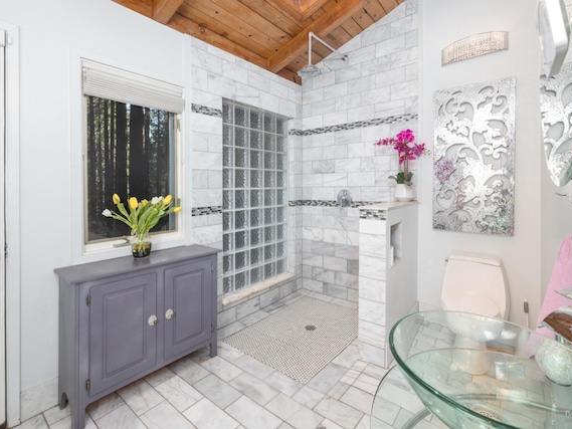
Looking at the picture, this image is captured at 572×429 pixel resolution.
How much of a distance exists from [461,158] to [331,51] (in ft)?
6.40

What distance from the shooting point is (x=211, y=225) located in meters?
2.74

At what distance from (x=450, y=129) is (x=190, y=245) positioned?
2.60 m

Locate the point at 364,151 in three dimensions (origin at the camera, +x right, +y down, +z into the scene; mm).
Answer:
(876, -712, 3285)

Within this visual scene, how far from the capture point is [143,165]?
229 cm

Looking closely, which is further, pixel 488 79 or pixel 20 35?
pixel 488 79

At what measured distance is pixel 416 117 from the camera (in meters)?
2.93

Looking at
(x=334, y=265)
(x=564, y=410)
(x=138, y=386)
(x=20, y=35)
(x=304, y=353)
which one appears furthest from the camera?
(x=334, y=265)

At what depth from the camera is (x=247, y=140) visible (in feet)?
10.5

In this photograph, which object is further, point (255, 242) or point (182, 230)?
point (255, 242)

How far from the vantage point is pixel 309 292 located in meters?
3.75

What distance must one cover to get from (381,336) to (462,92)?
225 cm

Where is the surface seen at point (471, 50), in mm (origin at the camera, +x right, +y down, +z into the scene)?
(1646, -1455, 2621)

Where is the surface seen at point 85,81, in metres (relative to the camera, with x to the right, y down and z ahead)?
(-1.34, -0.89, 1.90)

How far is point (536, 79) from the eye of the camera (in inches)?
92.8

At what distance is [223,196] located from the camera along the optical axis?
2.97m

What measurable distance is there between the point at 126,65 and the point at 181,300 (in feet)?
5.82

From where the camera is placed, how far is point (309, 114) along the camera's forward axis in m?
3.76

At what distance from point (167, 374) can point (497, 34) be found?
3.81 metres

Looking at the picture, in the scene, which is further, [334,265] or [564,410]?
[334,265]

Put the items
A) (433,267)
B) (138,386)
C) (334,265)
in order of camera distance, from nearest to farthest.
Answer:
(138,386) < (433,267) < (334,265)

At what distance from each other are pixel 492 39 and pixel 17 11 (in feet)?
11.3

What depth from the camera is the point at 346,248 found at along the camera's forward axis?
137 inches
